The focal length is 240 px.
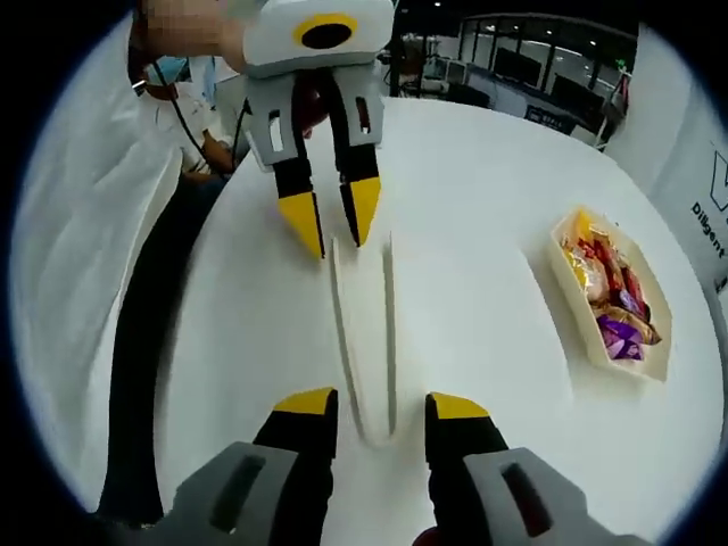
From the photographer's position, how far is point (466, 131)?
353 millimetres

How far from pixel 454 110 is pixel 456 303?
51.1 cm

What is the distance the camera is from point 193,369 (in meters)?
0.129

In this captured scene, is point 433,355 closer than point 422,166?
Yes

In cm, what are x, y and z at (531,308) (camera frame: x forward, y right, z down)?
(15.9, 11.9, 2.0)

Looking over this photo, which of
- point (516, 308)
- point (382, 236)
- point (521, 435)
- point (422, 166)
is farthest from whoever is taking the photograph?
point (422, 166)

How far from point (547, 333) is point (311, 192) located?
193 millimetres

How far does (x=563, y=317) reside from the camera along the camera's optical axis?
6.04 inches

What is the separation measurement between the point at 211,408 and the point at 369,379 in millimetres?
111

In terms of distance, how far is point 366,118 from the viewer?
12.2 cm

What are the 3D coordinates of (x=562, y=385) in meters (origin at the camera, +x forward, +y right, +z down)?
(0.124, 0.133, 0.074)

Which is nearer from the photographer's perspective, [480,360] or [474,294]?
[480,360]

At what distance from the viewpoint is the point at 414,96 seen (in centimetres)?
290.5

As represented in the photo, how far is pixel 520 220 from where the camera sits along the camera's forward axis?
0.216 meters

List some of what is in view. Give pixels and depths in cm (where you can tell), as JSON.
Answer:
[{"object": "garment", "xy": [80, 229]}, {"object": "tray", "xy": [571, 302], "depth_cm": 14.4}, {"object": "counter", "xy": [478, 193], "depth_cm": 23.6}]

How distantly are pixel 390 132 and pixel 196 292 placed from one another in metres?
0.343

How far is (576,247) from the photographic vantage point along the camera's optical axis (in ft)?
0.564

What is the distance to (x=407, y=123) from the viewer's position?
1.165 feet
